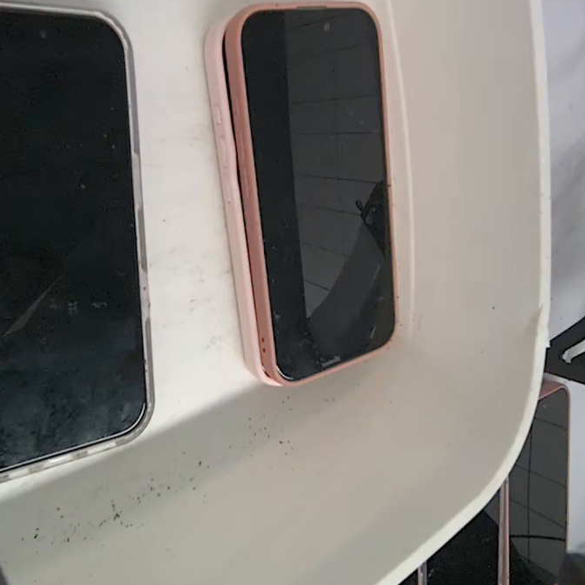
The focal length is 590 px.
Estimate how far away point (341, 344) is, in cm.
28.2
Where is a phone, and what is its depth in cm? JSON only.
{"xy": [297, 73], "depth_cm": 24.8}
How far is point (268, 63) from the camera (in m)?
0.24
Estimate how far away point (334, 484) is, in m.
0.27
